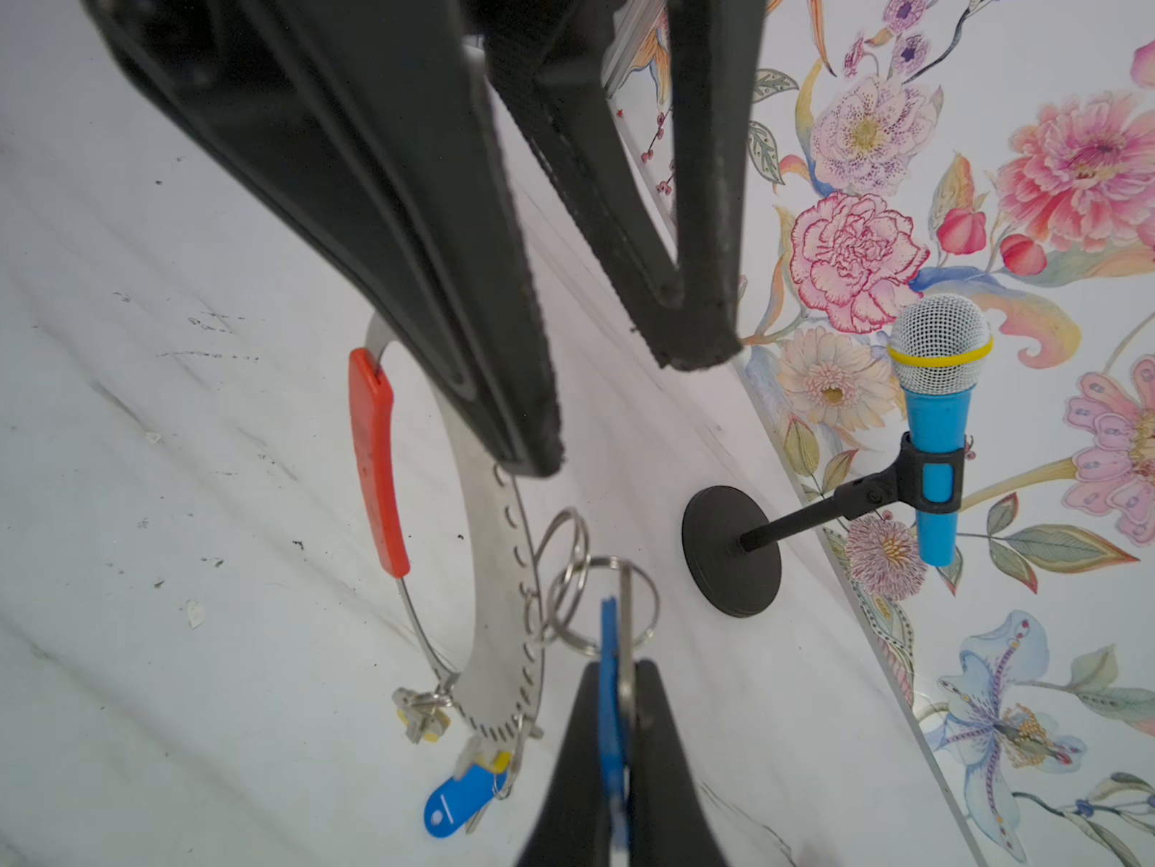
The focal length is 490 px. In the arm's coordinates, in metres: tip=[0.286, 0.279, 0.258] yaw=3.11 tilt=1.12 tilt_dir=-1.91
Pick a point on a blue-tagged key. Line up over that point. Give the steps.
Blue-tagged key: pixel (610, 721)
Spot straight below the gripper: (371, 723)
Offset right in the image ~ -0.011 m, ignoring height (the point only appears right of the landing spot because of the viewpoint)
Offset up in the image ~ -0.006 m
Image right, in the arm's axes = (cos(yaw), sin(yaw)) = (cos(3.11), sin(3.11)) = (-1.000, 0.032)
Image up, in the arm's axes = (-sin(yaw), cos(yaw)) = (-0.032, -1.000)
Move = offset right * image right + offset up * image up = -0.011 * (-1.000, 0.032) + (-0.006) * (-0.032, -1.000) = (0.011, 0.006) m
Target = tip + move = (0.286, 0.279) + (0.011, 0.006) = (0.297, 0.285) m
Length of the move = sqrt(0.011**2 + 0.006**2) = 0.013 m
Lined up before the move (within 0.02 m)? 0.013 < 0.02, so yes
